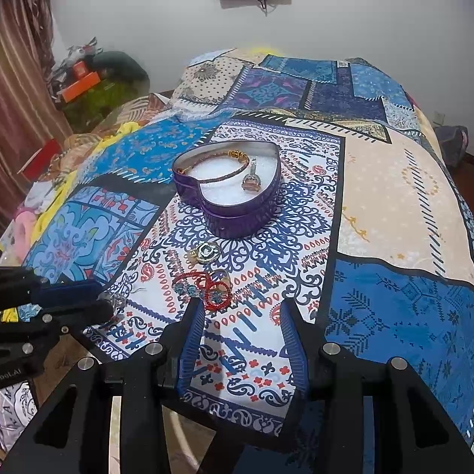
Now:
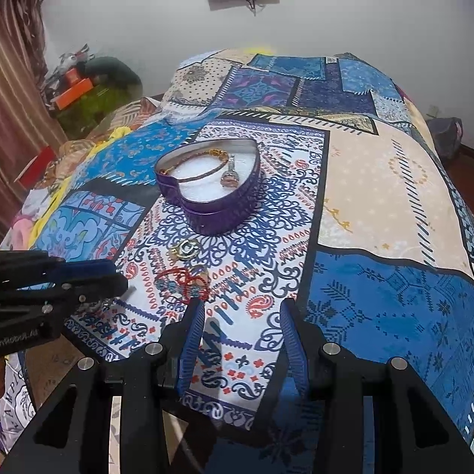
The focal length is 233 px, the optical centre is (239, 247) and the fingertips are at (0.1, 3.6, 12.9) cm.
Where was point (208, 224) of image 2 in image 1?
[229, 227]
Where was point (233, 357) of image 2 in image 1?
[258, 364]
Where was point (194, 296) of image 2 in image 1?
[215, 301]
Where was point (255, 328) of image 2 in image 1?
[279, 335]
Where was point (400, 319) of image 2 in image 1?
[414, 328]
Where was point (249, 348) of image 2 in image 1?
[274, 355]
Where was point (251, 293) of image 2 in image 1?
[274, 300]
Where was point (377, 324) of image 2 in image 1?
[394, 332]
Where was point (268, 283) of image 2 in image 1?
[291, 290]
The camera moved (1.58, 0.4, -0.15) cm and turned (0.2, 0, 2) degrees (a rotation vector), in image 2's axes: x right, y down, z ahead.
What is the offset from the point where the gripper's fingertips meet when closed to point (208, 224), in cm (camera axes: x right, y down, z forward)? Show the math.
Match in image 1: (229, 227)
Lens distortion: small
With the camera's turn undone = (229, 227) rotated by (-0.2, 0, -2) degrees = (228, 228)
Parallax in x = 228 − 208 = 20 px
Pixels from centre = 228 − 239 = -11 px
Depth = (focal length × move right − pixels from centre × move ahead) ÷ parallax = (233 × 1.58 − (-11) × (-0.15)) ÷ 20 = (368.14 − 1.65) ÷ 20 = 366.49 ÷ 20 = 18.3 cm
Right of the camera = (x − centre x) × depth ÷ focal length = (208 − 239) × 18.3 ÷ 233 = -2.4 cm
Down from the camera = (y − centre y) × depth ÷ focal length = (224 − 247) × 18.3 ÷ 233 = -1.8 cm
From the fingertips = (right, down, depth) − fingertips = (-2.4, -1.8, 18.3) − (0.1, 3.6, 12.9) = (-2.5, -5.4, 5.4) cm
Between the fingers? no
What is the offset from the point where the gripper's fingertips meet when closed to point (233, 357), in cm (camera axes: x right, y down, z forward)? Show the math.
Match in image 1: (258, 364)
Lens distortion: too large to triangulate
Depth by eye ≈ 11.4 cm
Right of the camera ≈ -0.3 cm
Down from the camera ≈ 5.8 cm
From the fingertips = (right, down, depth) − fingertips = (-0.3, 5.8, 11.4) − (0.1, 3.6, 12.9) = (-0.4, 2.2, -1.5) cm
Between the fingers? maybe
